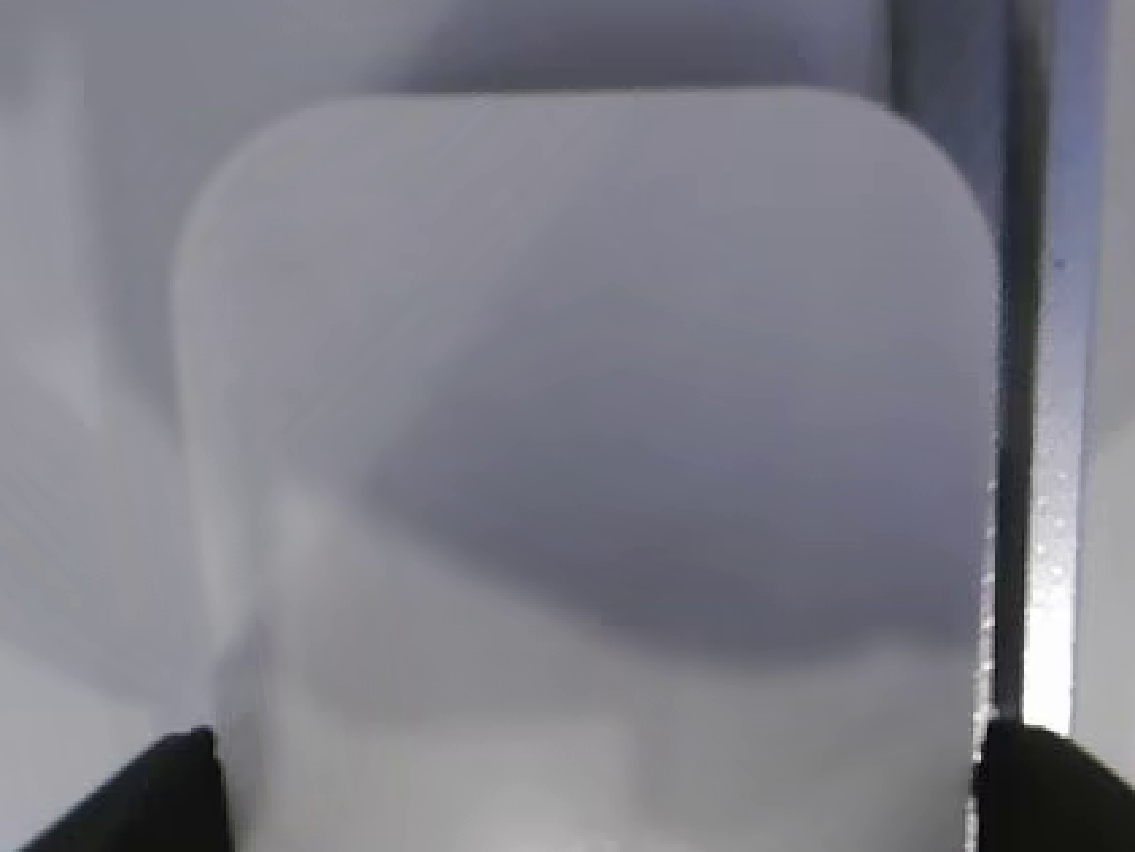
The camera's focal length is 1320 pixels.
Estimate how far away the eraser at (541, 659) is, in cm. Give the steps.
Actual span ≈ 6.2 cm
Edges: (217, 659), (977, 659)
Apparent span = 977 - 217 = 760 px
Depth = focal length * actual span / apparent span = 1320 * 6.2 / 760 = 10.8 cm
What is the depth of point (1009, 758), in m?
0.109
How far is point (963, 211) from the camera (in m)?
0.097
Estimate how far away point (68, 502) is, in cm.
14.4
